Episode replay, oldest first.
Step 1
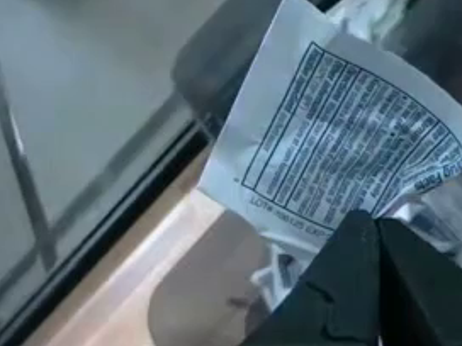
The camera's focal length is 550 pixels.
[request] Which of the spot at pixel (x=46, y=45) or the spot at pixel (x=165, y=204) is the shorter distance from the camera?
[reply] That would be the spot at pixel (x=165, y=204).
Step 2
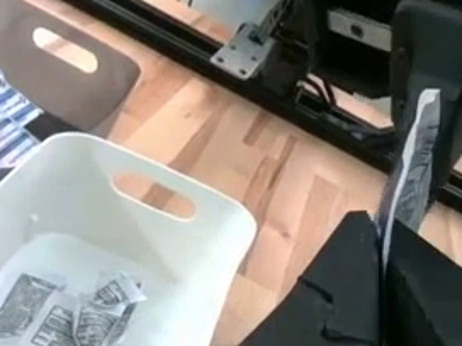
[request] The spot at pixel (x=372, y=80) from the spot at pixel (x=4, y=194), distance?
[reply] Straight line: 8.2 inches.
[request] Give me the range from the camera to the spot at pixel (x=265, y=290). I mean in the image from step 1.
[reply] Around 15.0 inches.
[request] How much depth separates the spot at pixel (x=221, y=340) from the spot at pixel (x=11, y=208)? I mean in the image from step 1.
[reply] Estimated 73.2 inches.
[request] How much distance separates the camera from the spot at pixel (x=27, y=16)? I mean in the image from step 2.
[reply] I'd estimate 18.6 inches.
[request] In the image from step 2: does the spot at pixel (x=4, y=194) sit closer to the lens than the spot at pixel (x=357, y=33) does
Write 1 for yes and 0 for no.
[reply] 0
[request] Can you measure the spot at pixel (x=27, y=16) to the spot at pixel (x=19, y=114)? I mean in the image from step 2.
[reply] Close to 3.4 inches.
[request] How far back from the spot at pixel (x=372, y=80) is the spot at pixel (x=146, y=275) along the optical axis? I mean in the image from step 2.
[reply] Just about 7.3 inches.
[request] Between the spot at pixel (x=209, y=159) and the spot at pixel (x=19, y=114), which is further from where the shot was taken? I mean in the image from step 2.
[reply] My answer is the spot at pixel (x=209, y=159).
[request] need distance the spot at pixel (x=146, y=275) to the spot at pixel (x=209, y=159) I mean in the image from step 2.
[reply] Best guess: 6.8 inches.
